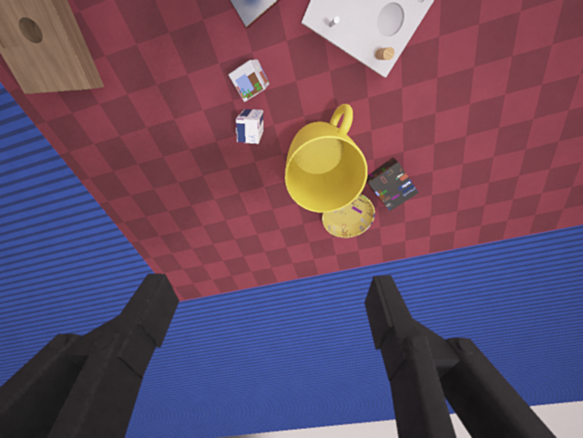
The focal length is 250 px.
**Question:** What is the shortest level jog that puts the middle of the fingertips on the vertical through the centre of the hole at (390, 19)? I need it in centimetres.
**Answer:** about 17.5 centimeters

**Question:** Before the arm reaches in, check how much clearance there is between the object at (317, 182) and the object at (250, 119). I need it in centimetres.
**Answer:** about 4.0 centimeters

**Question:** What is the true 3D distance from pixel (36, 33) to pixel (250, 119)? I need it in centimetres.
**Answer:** about 27.9 centimeters

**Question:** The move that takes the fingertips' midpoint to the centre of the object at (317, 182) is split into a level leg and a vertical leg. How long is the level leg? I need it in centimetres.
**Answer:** about 6.1 centimeters

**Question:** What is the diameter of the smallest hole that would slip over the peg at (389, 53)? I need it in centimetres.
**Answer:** about 1.3 centimeters

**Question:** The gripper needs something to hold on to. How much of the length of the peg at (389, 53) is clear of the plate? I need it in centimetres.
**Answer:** about 3.4 centimeters

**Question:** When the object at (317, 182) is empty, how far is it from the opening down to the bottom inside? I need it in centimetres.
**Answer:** about 10.4 centimeters

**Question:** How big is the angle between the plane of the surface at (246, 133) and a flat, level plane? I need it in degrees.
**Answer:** about 0 degrees

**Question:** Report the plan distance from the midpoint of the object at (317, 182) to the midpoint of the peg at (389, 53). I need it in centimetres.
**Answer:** about 14.1 centimeters

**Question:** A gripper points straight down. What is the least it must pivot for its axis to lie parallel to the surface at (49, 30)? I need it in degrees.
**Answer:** about 90 degrees

